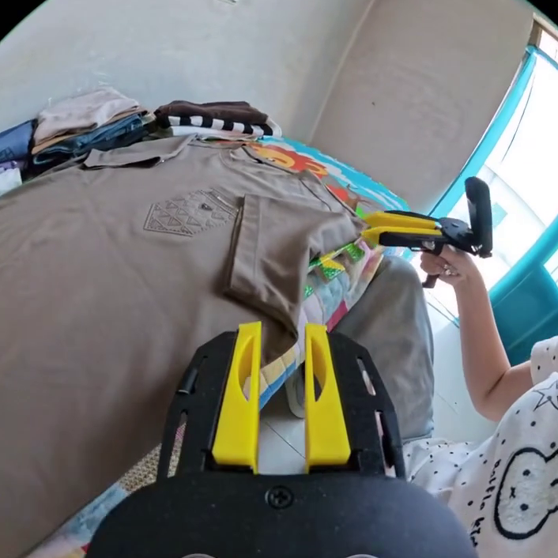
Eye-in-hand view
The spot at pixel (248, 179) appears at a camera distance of 47.5 centimeters.
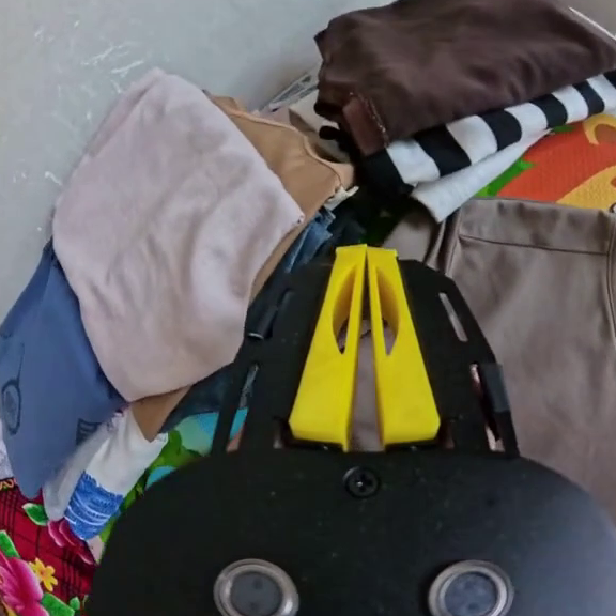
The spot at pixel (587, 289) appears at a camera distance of 22.5 centimeters.
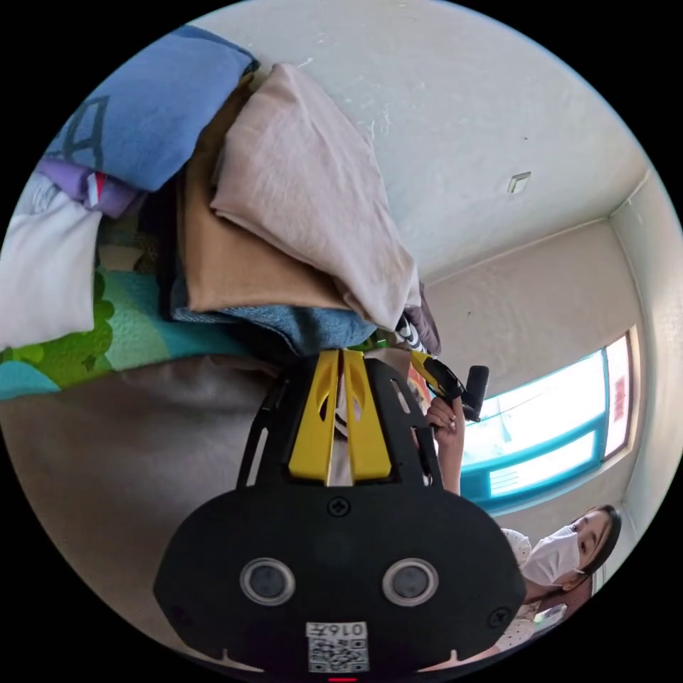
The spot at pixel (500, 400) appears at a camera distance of 177.2 centimeters.
